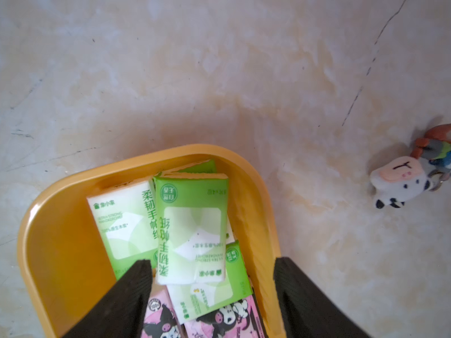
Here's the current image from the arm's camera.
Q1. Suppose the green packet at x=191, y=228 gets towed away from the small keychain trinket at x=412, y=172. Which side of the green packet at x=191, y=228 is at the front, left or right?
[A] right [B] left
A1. [B] left

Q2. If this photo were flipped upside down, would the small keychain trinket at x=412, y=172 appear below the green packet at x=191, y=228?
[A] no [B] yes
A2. [B] yes

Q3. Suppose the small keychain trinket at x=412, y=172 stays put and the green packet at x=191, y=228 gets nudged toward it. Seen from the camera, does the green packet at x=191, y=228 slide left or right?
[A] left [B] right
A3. [B] right

